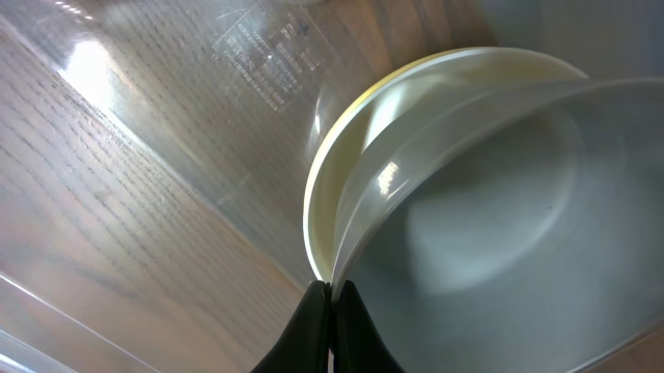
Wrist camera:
> Turning the camera which way, left or right, would fail to move the grey-blue bowl at pixel [498, 207] toward the centre of the frame?
left
> Which edge of the photo, right or left, is the grey-blue bowl at pixel [498, 207] farther from?
left
